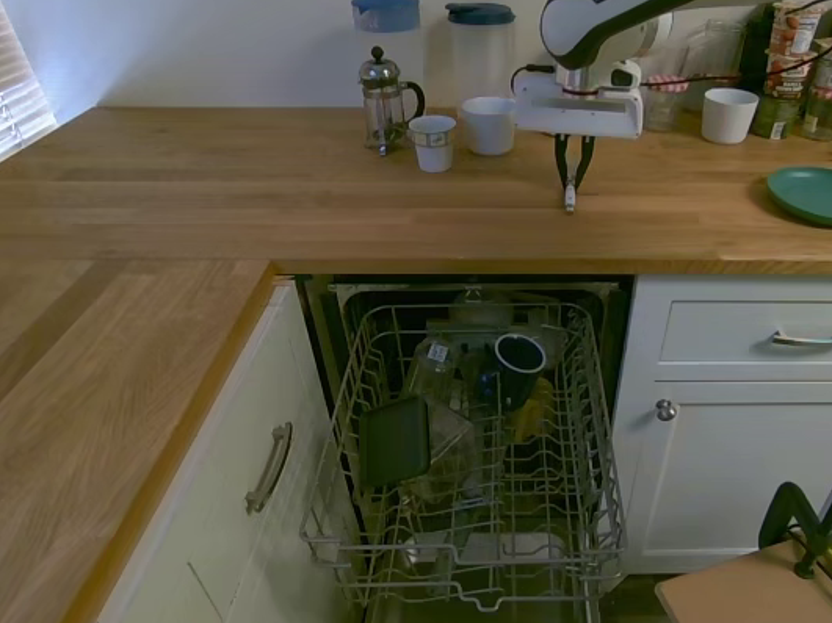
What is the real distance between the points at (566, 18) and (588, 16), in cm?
3.0
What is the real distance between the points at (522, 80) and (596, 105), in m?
0.12
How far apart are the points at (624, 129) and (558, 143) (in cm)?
10.4
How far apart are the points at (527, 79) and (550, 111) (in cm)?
6.0
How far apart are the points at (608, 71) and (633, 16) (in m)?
0.21
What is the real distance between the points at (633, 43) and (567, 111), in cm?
17.9
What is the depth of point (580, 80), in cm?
89.2
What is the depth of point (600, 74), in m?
0.89
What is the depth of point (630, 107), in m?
0.93
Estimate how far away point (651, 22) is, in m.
0.78
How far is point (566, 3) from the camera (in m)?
0.74
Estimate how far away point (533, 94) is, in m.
0.94
